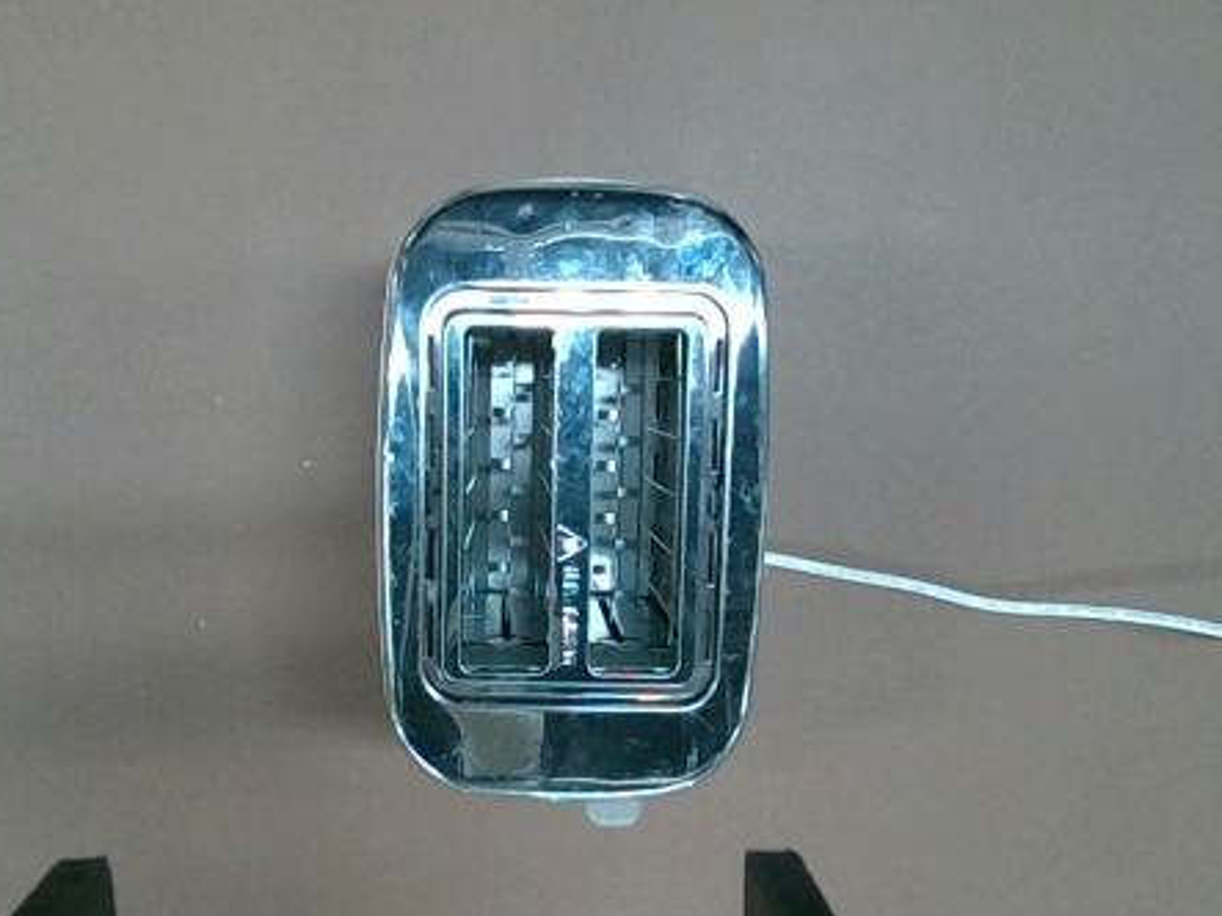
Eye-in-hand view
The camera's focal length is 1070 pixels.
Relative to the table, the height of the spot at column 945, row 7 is 0.0 cm.
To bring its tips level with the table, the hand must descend 44.1 cm.
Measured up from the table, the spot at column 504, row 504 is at 13.8 cm.
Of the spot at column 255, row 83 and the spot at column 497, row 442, the spot at column 255, row 83 is lower.
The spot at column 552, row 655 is 17.4 cm above the table.
